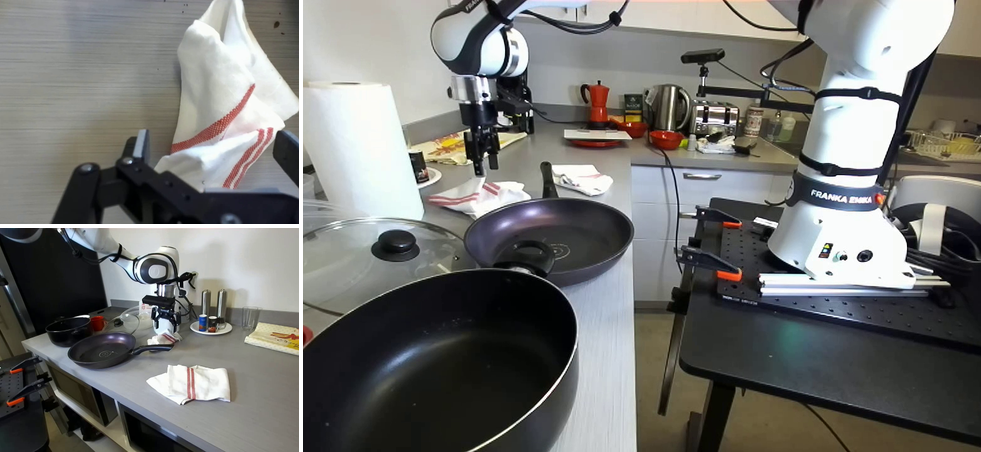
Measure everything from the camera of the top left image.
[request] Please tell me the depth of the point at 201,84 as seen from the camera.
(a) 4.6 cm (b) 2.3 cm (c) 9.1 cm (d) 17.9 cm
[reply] (d) 17.9 cm
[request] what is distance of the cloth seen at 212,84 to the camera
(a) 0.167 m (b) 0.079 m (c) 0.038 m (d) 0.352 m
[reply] (a) 0.167 m
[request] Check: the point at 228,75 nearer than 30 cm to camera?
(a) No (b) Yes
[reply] (b) Yes
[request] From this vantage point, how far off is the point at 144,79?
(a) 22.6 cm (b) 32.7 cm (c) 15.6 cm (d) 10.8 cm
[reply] (a) 22.6 cm
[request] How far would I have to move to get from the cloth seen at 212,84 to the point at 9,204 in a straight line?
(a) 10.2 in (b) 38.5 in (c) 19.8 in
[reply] (a) 10.2 in
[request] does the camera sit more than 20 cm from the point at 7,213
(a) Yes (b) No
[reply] (a) Yes
